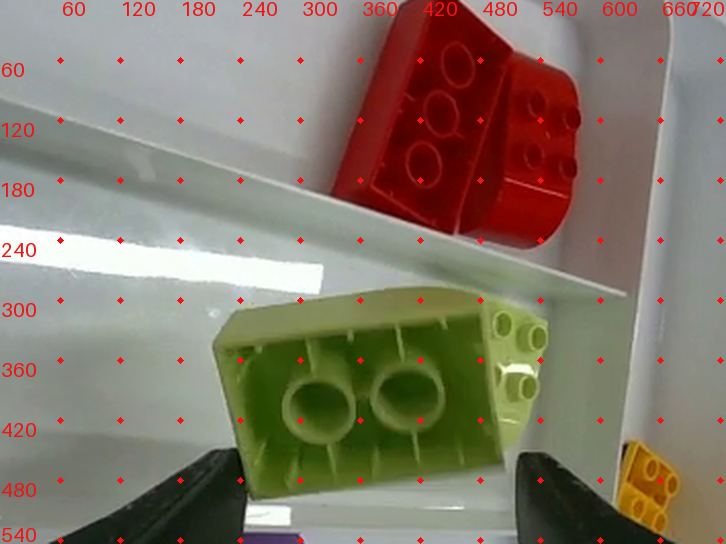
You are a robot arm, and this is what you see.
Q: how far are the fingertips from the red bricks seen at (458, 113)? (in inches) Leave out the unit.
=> 4.7
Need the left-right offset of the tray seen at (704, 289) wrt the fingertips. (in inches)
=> right by 4.7
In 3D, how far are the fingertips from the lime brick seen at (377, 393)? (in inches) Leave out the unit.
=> 1.0
